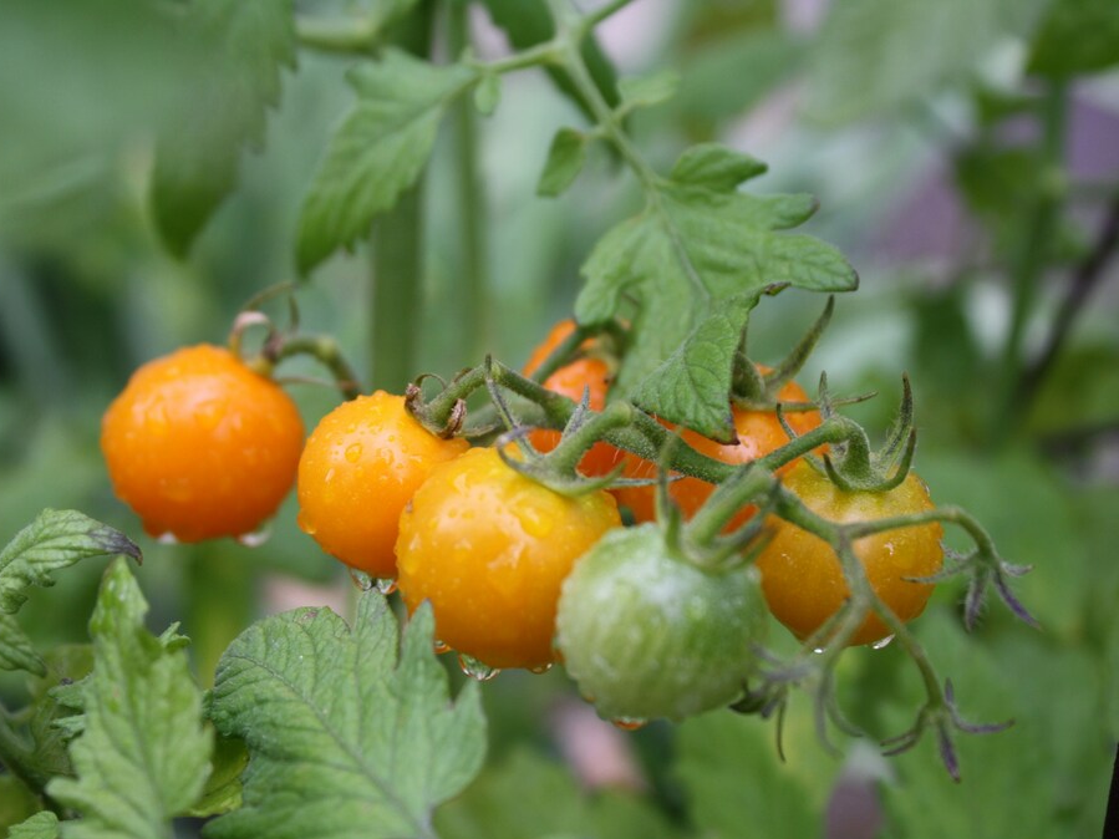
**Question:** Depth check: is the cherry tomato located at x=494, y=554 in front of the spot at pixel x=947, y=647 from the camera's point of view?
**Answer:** Yes.

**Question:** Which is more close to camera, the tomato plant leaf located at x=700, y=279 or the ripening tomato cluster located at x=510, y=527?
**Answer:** ripening tomato cluster

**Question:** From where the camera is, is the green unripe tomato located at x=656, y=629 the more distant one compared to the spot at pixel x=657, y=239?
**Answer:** No.

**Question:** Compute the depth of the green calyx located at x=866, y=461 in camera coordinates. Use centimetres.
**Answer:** 22.7

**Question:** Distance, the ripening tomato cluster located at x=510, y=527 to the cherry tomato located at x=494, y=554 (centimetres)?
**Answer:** 0.4

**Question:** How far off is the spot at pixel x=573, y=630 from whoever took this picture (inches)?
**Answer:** 8.1

